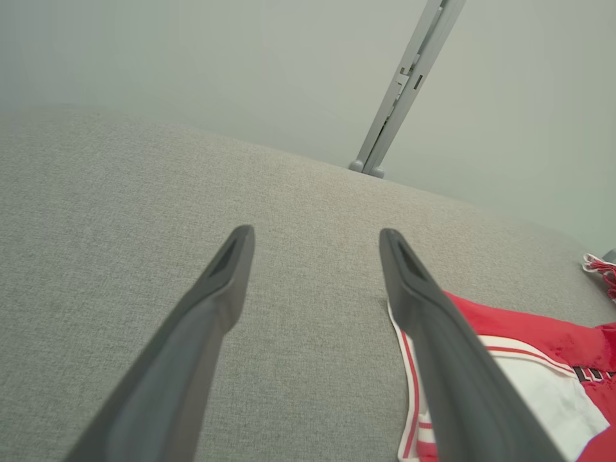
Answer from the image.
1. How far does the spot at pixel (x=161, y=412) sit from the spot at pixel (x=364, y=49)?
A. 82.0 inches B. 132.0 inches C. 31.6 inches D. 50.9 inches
C. 31.6 inches
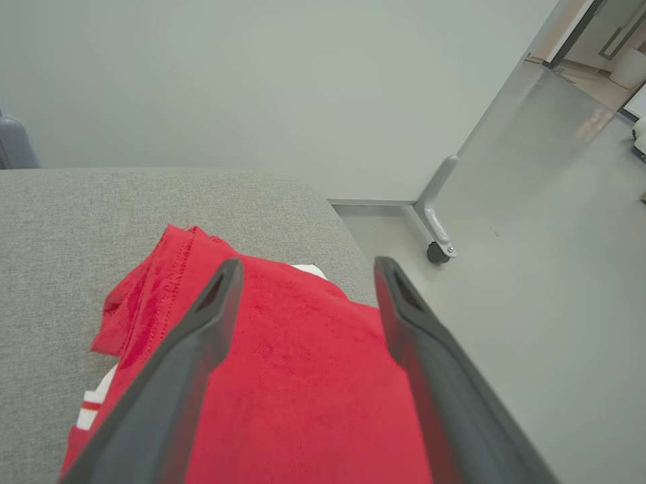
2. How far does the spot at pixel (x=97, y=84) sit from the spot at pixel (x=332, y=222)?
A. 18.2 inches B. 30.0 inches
A. 18.2 inches
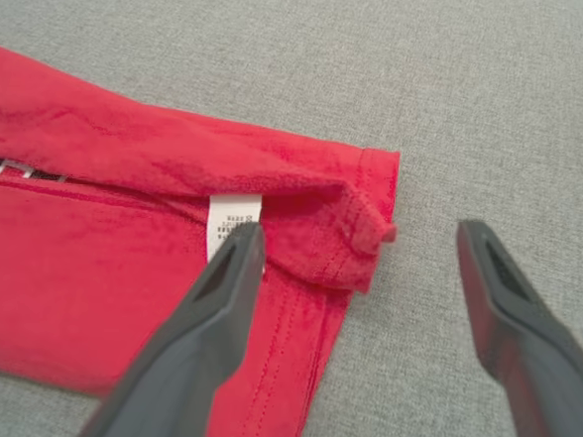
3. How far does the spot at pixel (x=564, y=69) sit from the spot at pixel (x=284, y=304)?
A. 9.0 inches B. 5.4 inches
A. 9.0 inches
